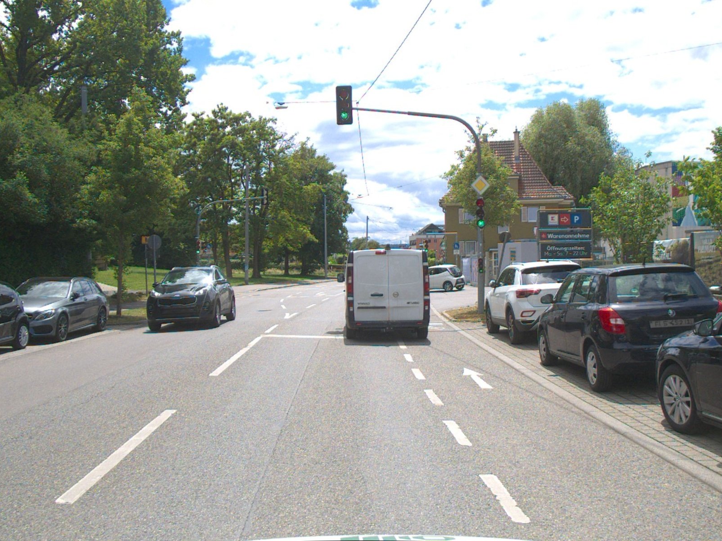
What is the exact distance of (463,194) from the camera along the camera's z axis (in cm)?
2257

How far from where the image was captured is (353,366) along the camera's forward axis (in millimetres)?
11629

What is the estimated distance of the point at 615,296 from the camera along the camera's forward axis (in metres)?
8.69

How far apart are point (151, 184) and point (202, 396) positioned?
16604 mm

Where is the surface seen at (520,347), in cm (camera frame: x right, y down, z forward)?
(302, 140, 1384)

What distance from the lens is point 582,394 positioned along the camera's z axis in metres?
8.78

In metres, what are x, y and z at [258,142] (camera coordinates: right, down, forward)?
(-10.09, -12.04, 71.74)

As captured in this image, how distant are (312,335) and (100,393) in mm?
8138

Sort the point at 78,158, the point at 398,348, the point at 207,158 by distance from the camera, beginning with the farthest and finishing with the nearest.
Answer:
the point at 207,158
the point at 78,158
the point at 398,348

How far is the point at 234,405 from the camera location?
8091mm

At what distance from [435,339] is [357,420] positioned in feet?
28.5

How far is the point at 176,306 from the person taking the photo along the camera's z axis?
1953cm

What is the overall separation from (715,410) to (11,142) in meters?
21.6

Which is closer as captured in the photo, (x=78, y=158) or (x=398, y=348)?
(x=398, y=348)

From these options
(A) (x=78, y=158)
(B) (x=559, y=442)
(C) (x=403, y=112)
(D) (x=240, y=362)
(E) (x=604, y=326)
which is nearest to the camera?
(B) (x=559, y=442)

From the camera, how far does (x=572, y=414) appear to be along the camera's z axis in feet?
25.8

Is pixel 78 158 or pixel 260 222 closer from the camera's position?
pixel 78 158

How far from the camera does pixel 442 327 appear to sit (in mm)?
18987

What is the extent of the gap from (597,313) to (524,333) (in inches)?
215

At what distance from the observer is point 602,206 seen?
22476mm

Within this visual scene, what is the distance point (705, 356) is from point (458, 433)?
2260 millimetres

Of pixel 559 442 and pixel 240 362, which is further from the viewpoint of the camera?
pixel 240 362

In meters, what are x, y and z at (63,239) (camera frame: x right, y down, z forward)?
(-10.28, -1.04, 25.15)
